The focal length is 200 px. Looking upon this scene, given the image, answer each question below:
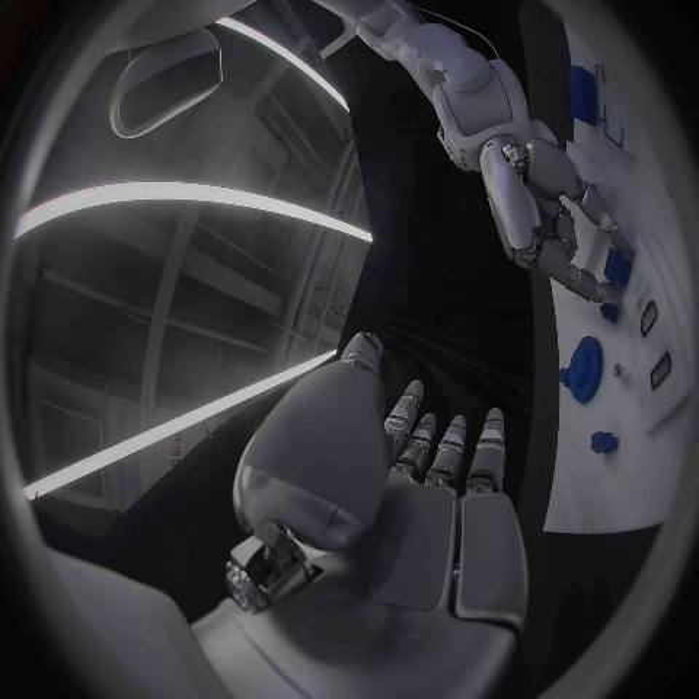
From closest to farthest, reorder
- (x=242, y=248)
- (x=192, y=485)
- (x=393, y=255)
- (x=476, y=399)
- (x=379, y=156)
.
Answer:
(x=192, y=485), (x=476, y=399), (x=379, y=156), (x=393, y=255), (x=242, y=248)

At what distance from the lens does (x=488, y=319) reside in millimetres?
1017

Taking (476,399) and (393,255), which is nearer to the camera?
(476,399)

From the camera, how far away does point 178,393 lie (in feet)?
5.61

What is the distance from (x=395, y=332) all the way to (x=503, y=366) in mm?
698

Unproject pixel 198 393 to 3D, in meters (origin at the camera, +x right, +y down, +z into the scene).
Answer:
(-1.845, 0.427, 1.931)

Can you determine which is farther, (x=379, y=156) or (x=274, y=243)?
(x=274, y=243)

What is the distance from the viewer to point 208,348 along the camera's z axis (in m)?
1.97

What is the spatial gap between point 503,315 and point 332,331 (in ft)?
9.56

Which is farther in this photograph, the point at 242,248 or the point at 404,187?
the point at 242,248

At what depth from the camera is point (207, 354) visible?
6.432 ft

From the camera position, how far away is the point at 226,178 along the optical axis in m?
1.56

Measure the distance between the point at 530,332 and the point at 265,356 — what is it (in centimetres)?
275.2

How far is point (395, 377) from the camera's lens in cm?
109.7

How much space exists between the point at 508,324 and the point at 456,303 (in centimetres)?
34.8

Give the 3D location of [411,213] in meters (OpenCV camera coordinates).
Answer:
(0.400, -0.748, 1.209)

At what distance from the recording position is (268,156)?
1.84 metres

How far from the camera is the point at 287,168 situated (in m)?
2.10

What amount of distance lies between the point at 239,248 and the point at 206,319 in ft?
2.50

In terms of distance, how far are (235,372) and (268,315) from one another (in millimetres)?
749

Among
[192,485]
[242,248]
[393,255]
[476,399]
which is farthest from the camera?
[242,248]

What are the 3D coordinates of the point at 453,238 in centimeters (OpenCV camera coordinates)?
(63.6, -56.4, 108.7)

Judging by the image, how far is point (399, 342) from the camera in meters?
1.25
